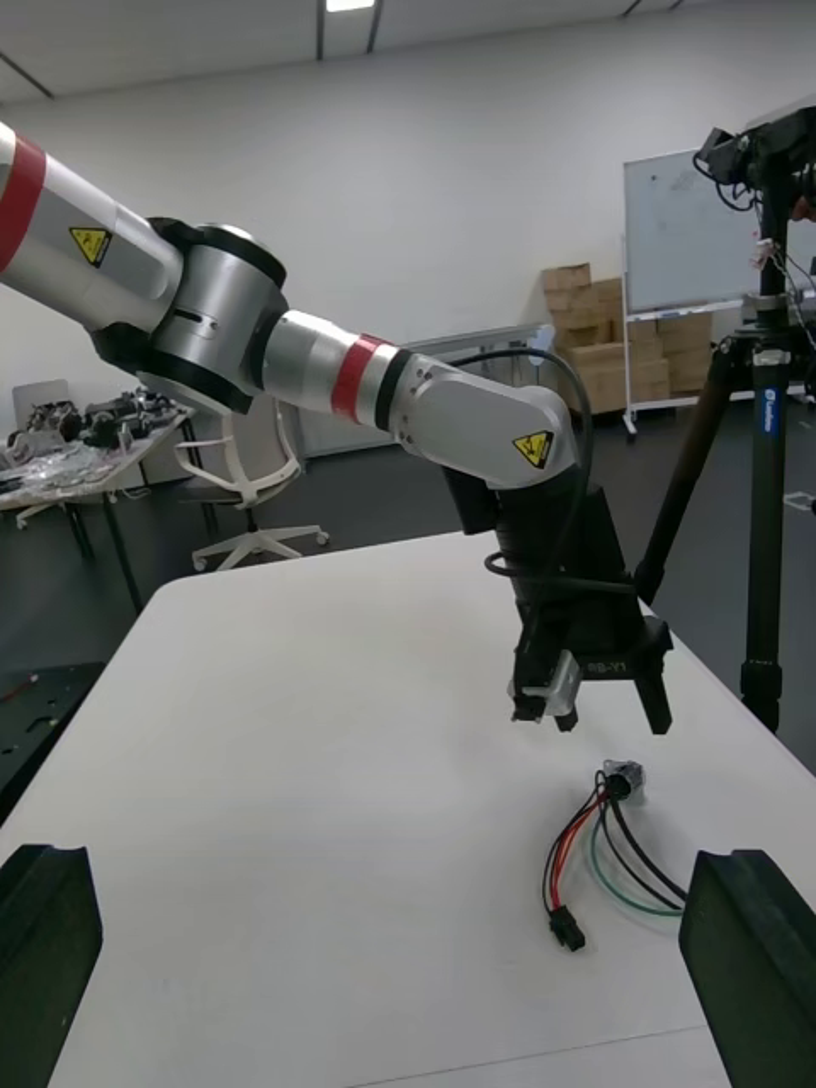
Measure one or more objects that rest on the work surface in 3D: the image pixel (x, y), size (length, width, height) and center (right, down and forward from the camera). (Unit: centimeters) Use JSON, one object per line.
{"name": "cable wire harness", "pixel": [648, 889], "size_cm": [14.9, 9.3, 2.1], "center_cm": [14.2, 22.2, 48.8]}

